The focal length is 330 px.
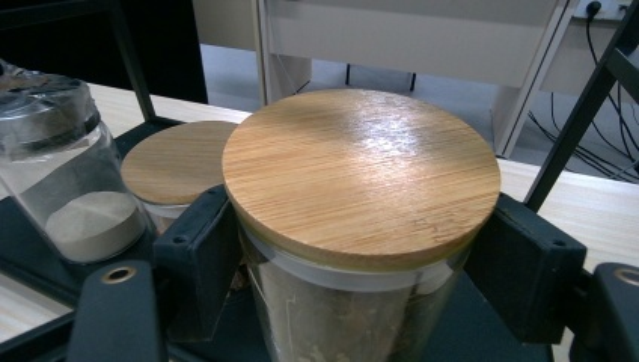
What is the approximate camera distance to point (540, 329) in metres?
0.066

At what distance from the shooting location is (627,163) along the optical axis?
4.813 feet

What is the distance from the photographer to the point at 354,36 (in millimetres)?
1432

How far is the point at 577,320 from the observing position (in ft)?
0.200

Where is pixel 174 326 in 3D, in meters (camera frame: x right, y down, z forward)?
(-0.029, 0.029, 0.065)

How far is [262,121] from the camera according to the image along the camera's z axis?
0.261 feet

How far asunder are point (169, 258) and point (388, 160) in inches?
1.83

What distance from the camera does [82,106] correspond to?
16.9 centimetres

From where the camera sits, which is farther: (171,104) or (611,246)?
(171,104)

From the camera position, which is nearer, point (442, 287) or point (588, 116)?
point (442, 287)

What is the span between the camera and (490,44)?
128.1 centimetres

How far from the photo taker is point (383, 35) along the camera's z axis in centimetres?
139.0

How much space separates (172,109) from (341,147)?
1.348ft

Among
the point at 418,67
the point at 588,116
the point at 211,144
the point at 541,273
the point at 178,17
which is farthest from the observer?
the point at 418,67

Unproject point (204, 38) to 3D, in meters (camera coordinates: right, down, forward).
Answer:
(-0.591, -0.734, 1.678)

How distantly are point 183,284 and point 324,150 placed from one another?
0.039 meters

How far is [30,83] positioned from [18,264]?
0.119 meters

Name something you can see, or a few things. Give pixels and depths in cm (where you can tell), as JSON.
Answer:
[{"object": "black rack shelf", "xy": [23, 261], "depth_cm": 21.3}, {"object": "round bamboo lid", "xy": [362, 171], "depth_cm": 6.5}, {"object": "metal-capped glass shaker", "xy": [64, 174]}, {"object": "glass jar", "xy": [339, 323]}]
